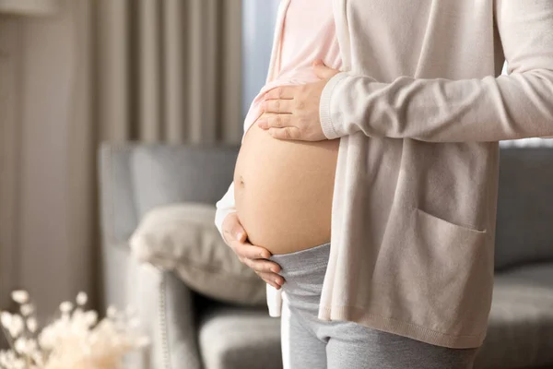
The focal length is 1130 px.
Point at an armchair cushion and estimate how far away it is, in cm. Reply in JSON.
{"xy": [195, 253], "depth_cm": 313.3}
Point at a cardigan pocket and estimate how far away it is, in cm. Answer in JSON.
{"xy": [448, 275], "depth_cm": 183.0}
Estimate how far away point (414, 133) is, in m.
1.77
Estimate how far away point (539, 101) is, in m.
1.72
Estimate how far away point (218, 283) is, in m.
3.20
